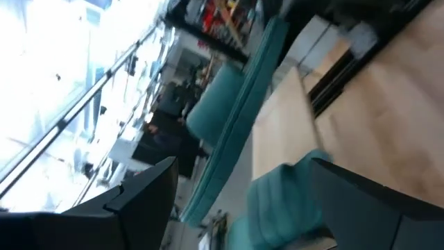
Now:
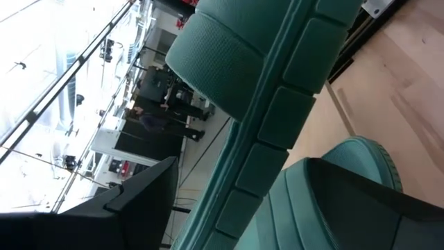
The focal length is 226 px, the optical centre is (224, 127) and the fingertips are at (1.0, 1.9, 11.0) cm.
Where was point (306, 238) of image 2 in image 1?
[278, 215]
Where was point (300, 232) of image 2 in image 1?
[274, 210]
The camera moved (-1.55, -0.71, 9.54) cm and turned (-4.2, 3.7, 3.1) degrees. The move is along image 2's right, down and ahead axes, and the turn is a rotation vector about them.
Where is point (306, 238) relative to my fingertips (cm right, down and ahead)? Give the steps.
Same point in image 1: (278, 215)
Lens distortion: small
Corrected for the turn = (278, 215) rotated by (4.2, -3.7, -3.1) degrees = (266, 193)
Disparity in y = 193 − 238 = -45 px
Pixels from centre = 193 − 127 = 66 px
Depth = (focal length × move down − pixels from centre × move ahead) ÷ disparity = (226 × (-0.71) − 66 × 9.54) ÷ (-45) = (-160.46 − 629.64) ÷ (-45) = -790.1 ÷ (-45) = 17.6 cm
Right of the camera ≈ 6.5 cm
Down from the camera ≈ 8.8 cm
Offset = (right, down, depth) − fingertips = (6.5, 8.8, 17.6) − (1.0, 1.9, 11.0) = (5.5, 6.9, 6.6) cm
Would the fingertips close on that exact spot? no
